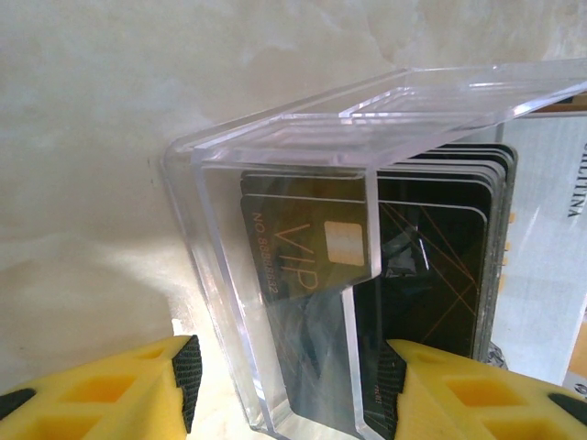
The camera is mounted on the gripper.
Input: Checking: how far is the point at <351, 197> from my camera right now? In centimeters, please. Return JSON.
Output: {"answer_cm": 6.4}
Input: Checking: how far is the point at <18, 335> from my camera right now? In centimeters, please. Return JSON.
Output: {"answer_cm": 7.4}
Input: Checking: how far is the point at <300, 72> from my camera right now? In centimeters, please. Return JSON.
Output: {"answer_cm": 10.0}
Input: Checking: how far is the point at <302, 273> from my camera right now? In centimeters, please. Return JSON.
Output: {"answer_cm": 8.2}
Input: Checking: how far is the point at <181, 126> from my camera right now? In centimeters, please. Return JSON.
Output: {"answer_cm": 8.3}
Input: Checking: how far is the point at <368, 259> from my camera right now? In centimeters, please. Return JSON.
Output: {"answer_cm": 6.8}
